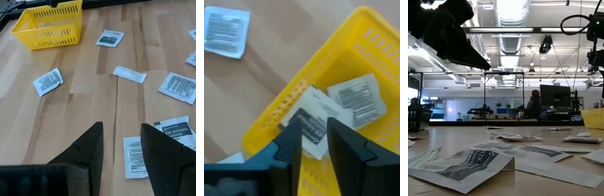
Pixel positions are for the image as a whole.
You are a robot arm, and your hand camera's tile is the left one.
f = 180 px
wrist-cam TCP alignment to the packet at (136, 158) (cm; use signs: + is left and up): -2.6, -9.3
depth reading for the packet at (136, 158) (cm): 22.5
